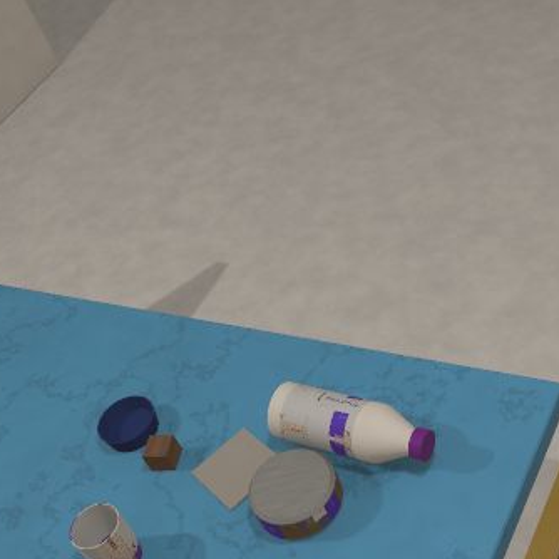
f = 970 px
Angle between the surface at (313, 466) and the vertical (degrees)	89
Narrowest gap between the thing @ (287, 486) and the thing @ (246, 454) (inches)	0.3
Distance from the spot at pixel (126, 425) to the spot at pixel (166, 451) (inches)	3.7
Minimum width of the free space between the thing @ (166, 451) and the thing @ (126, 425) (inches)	0.6
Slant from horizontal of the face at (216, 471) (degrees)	0
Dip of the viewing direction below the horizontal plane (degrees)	39
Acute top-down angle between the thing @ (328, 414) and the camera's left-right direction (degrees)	31
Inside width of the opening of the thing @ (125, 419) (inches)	2.4
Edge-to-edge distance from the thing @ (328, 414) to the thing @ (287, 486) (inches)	0.3
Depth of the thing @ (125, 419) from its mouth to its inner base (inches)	0.7
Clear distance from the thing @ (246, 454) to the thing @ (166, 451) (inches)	0.8
